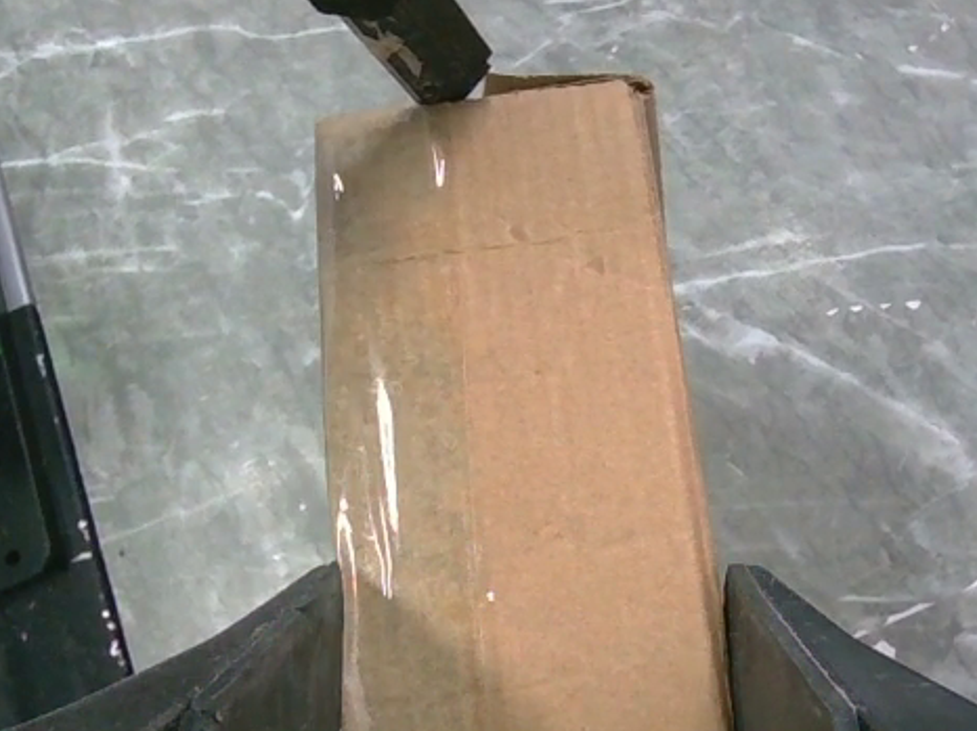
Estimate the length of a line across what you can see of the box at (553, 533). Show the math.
Physical span ≈ 5.8 cm
Edges: (338, 547), (708, 524)
Apparent span = √((708 − 338)² + (547 − 524)²) = 371 px
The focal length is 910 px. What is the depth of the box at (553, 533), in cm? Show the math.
Depth = focal length × physical span / apparent span = 910 × 5.8 / 371 = 14.2 cm
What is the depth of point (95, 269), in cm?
38.3
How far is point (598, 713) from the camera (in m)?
0.137
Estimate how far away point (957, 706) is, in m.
0.086
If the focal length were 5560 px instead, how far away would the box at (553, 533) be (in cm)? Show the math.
Depth = focal length × physical span / apparent span = 5560 × 5.8 / 371 = 86.9 cm
